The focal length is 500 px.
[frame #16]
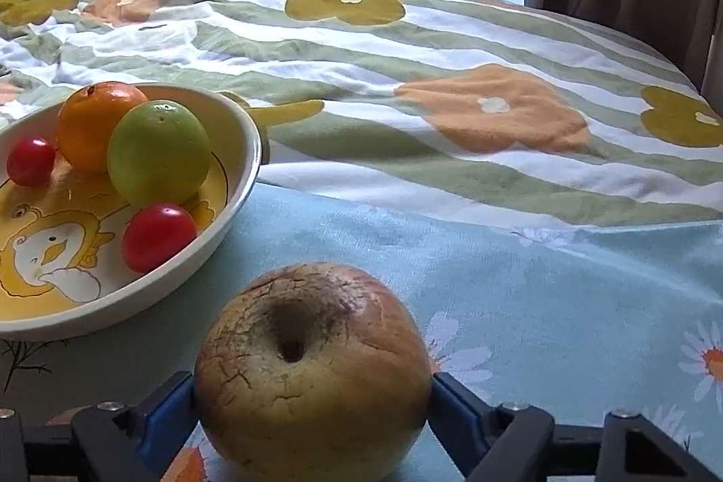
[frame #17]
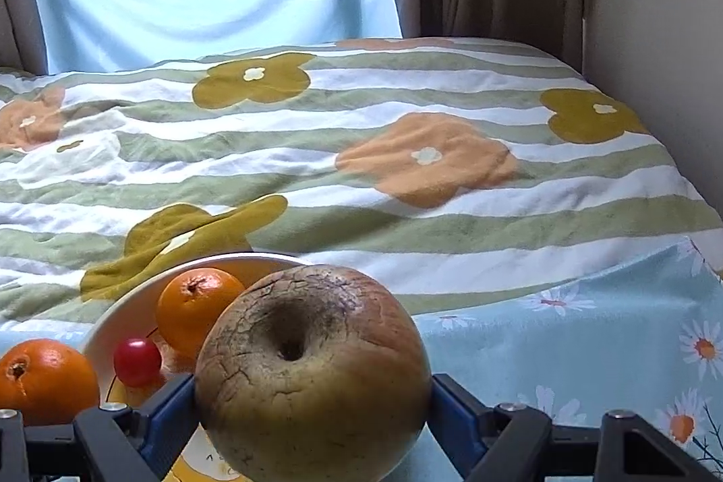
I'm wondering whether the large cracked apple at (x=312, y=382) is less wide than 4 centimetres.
No

